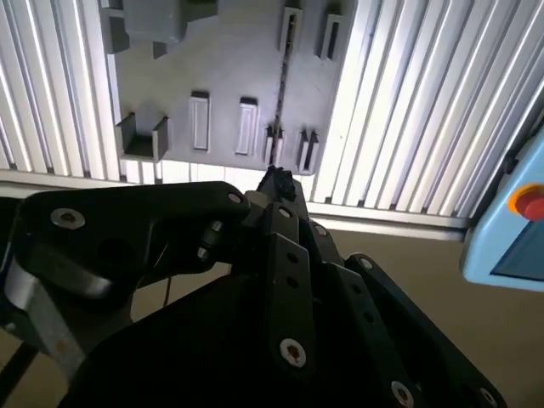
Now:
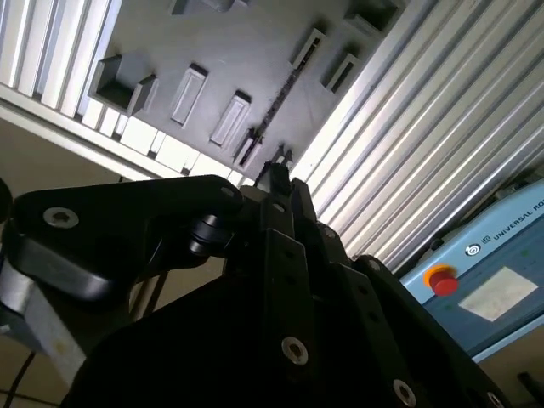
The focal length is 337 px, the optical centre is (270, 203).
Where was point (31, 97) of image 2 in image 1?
[83, 177]
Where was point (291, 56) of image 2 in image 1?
[276, 43]
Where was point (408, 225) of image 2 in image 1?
[470, 158]
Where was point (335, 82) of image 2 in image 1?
[327, 48]
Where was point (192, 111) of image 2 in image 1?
[210, 134]
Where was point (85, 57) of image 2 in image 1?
[108, 125]
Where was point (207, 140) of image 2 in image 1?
[234, 154]
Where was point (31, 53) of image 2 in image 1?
[69, 141]
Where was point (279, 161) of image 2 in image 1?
[304, 147]
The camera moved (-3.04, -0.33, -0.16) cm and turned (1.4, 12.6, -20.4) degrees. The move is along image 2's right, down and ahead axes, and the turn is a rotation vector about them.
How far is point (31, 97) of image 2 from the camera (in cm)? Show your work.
Match in image 1: (83, 177)
Lens distortion: small
Corrected for the turn = (83, 177) rotated by (-1.4, -12.6, 20.4) degrees = (-2, 94)
Parallax in x = -2 - 31 = -33 px
Pixels from centre = -2 - 270 = -272 px
Depth = (focal length · move right - pixels from centre · move ahead) / parallax = (337 · (-3.04) - (-272) · (-0.16)) / (-33) = (-1024.48 - 43.52) / (-33) = -1068 / (-33) = 32.4 cm
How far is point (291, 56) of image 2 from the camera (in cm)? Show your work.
Match in image 1: (276, 43)
Lens distortion: small
Corrected for the turn = (276, 43) rotated by (-1.4, -12.6, 20.4) degrees = (257, 52)
Parallax in x = 257 - 291 = -34 px
Pixels from centre = 257 - 270 = -13 px
Depth = (focal length · move right - pixels from centre · move ahead) / parallax = (337 · (-3.04) - (-13) · (-0.16)) / (-34) = (-1024.48 - 2.08) / (-34) = -1026.56 / (-34) = 30.2 cm
